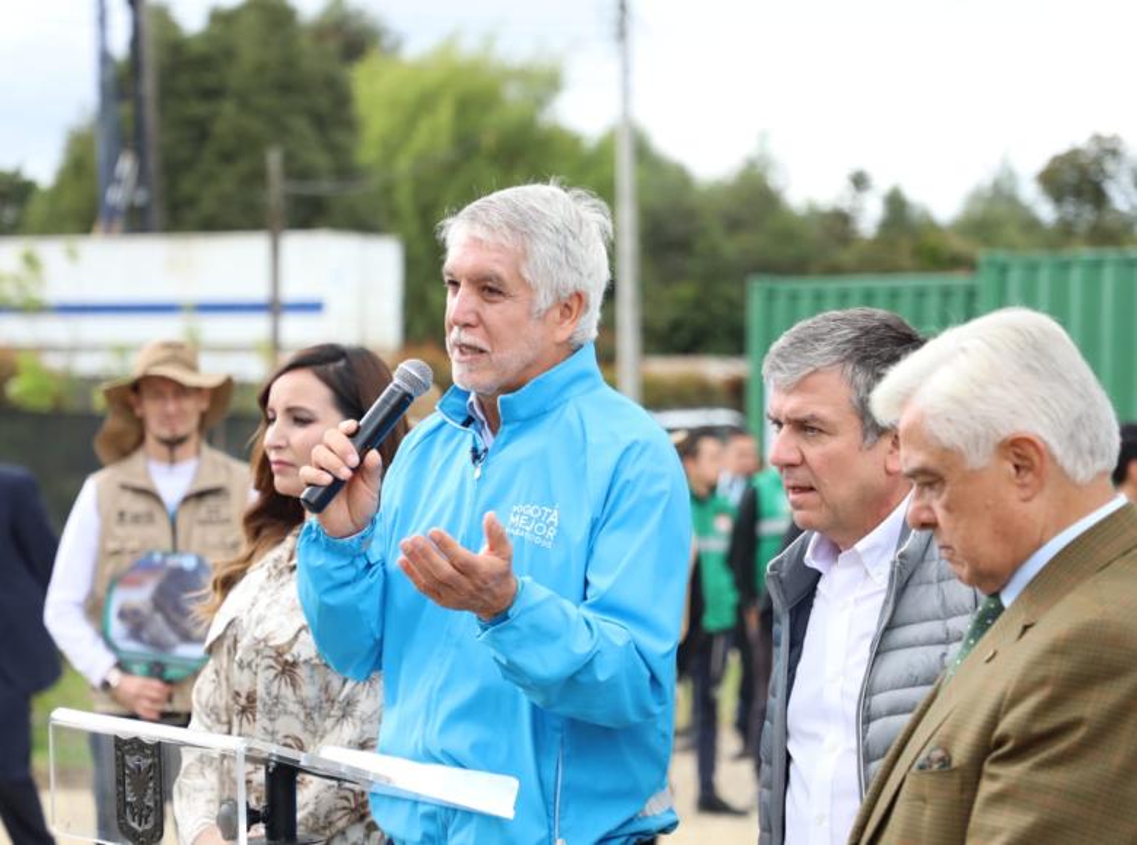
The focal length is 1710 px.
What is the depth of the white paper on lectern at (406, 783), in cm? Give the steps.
Opposite edges: (320, 758), (517, 799)
Actual span ~ 33.3 cm
Span in pixels = sqrt((517 - 320)**2 + (799 - 758)**2) = 201 px
Distance from the camera = focal length * actual span / span in pixels = 1710 * 33.3 / 201 = 283.3 cm
